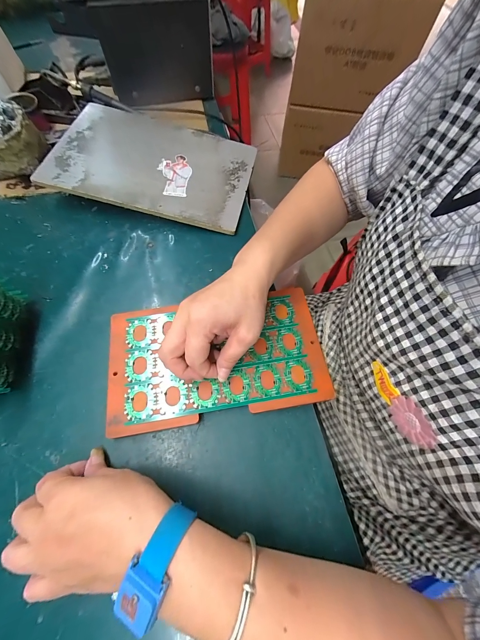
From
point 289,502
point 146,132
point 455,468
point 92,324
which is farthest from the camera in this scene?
point 146,132

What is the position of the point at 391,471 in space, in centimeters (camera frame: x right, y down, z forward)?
(16.0, 16.1, 27.1)

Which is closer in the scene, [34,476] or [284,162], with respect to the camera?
[34,476]

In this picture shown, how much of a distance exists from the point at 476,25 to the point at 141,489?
1.260ft

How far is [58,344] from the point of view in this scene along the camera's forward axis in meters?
0.312

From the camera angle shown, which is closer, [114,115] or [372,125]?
[372,125]

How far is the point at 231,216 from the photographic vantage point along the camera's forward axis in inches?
15.25

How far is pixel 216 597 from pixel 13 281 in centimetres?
41.5

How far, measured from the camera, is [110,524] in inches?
6.94

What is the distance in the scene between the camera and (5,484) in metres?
0.251

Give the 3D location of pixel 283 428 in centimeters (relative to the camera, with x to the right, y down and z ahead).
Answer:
(4.6, 11.5, 27.2)

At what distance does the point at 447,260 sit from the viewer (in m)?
0.163

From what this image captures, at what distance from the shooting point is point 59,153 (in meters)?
0.391

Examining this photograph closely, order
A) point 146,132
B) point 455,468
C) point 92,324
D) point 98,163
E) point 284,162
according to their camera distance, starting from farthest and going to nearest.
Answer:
point 284,162 → point 146,132 → point 98,163 → point 92,324 → point 455,468

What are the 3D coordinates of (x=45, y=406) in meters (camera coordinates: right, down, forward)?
(-0.214, 0.095, 0.281)

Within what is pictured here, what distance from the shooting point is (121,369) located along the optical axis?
285 mm

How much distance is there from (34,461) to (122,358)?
0.425 feet

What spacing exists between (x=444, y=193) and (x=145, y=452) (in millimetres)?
348

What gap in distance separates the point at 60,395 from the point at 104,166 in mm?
334

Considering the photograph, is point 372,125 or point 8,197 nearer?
point 372,125

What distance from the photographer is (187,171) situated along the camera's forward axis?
1.350 ft

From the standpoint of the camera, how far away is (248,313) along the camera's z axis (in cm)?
23.7

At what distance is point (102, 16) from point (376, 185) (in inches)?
20.25
